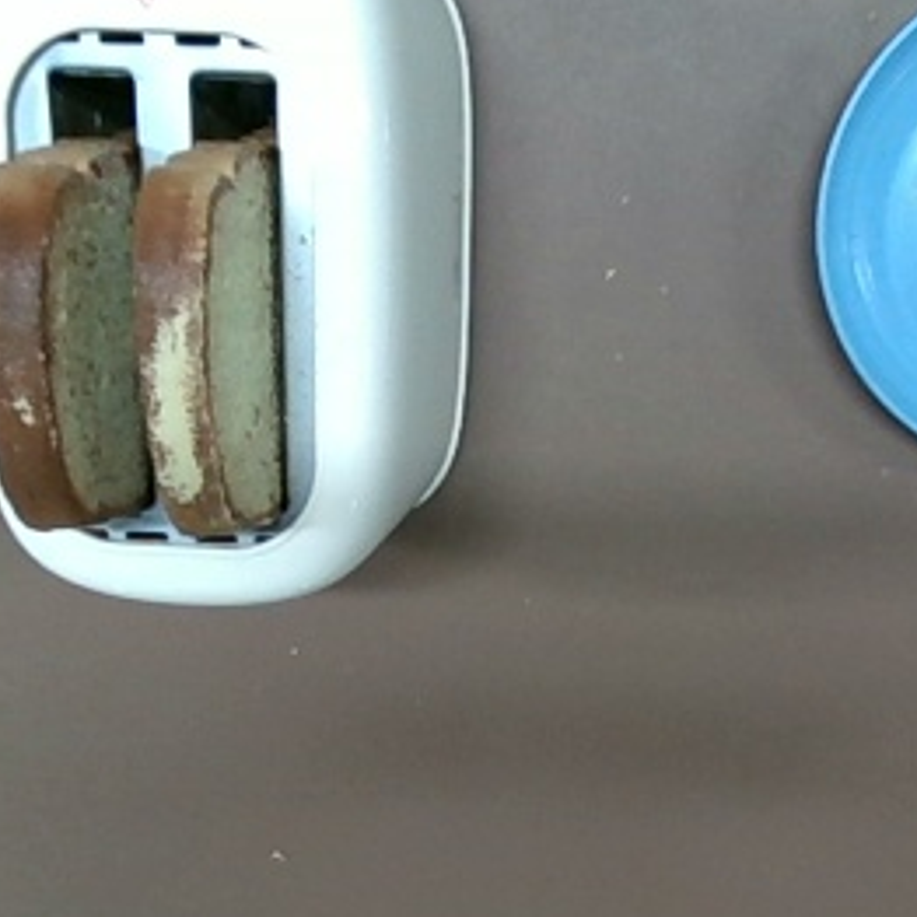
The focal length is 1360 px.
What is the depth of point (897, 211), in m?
0.533
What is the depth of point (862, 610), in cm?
58.6
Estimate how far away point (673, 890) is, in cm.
62.3
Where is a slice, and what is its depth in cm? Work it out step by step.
Pixel: (54, 264)
Edge pixels: (49, 149), (66, 526)
Apparent span = sqrt((66 - 49)^2 + (526 - 149)^2) = 377 px
Actual span ≈ 9.9 cm
Distance from the camera = focal length * actual span / apparent span = 1360 * 9.9 / 377 = 35.7 cm
